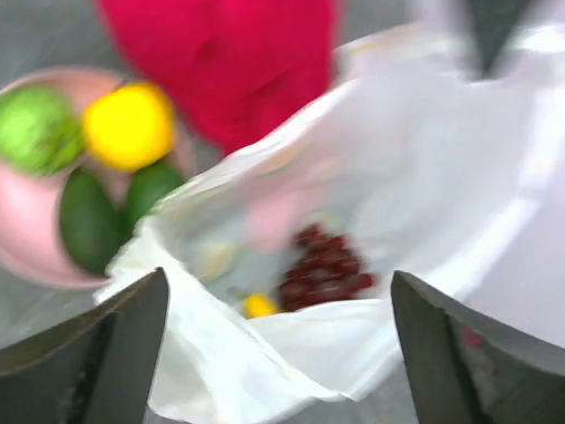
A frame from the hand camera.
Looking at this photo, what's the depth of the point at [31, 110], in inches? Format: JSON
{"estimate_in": 13.3}
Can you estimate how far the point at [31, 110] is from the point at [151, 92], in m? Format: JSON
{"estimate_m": 0.102}
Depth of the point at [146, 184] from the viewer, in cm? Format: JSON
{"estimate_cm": 40.0}
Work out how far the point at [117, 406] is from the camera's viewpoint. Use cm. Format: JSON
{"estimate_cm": 10.2}
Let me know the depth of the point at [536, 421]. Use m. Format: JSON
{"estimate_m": 0.063}
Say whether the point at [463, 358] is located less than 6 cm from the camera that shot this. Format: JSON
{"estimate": false}
